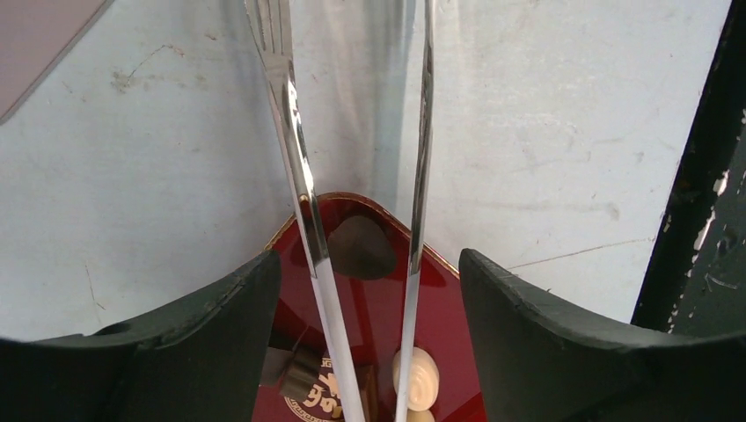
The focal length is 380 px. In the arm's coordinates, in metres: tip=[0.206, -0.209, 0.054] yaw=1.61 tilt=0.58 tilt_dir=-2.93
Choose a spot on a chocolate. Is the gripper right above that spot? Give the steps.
Chocolate: at (356, 249)
Spot straight below the gripper: (376, 232)
Offset right in the image ≈ -0.009 m
Offset up in the image ≈ -0.009 m
Image right, in the arm's axes = (cos(yaw), sin(yaw)) = (cos(1.61), sin(1.61)) = (-0.039, 0.999)
Image up, in the arm's axes = (-sin(yaw), cos(yaw)) = (-0.999, -0.039)
Move = offset right × image right + offset up × image up = -0.009 × (-0.039, 0.999) + (-0.009) × (-0.999, -0.039) = (0.009, -0.009) m
Target = tip + move = (0.206, -0.209) + (0.009, -0.009) = (0.215, -0.218) m
Length of the move = √(0.009² + (-0.009)²) = 0.013 m
Lined up (within 0.02 m)? 0.013 < 0.02, so yes
